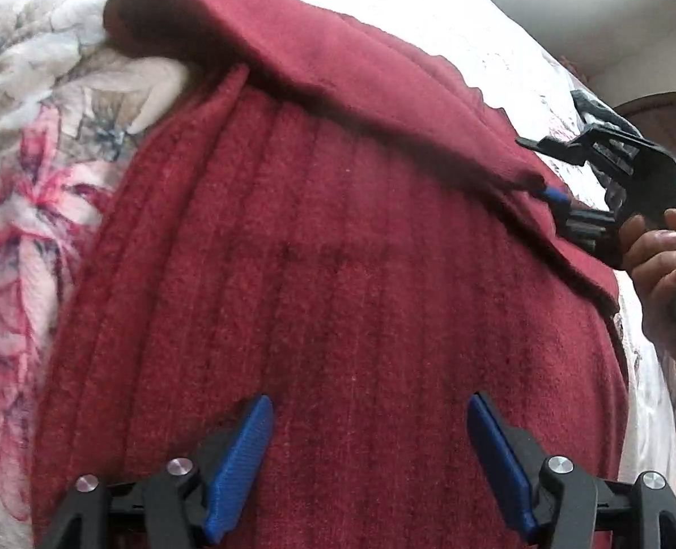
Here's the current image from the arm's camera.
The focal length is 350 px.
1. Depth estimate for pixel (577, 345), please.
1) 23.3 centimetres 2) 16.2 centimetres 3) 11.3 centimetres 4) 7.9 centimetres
1
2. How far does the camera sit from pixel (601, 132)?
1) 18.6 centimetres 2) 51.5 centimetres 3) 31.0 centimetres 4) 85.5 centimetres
1
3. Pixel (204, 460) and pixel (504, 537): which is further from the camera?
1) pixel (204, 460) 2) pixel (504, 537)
2
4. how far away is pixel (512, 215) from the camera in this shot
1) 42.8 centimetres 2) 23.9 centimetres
2
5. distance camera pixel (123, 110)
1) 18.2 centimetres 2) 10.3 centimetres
2
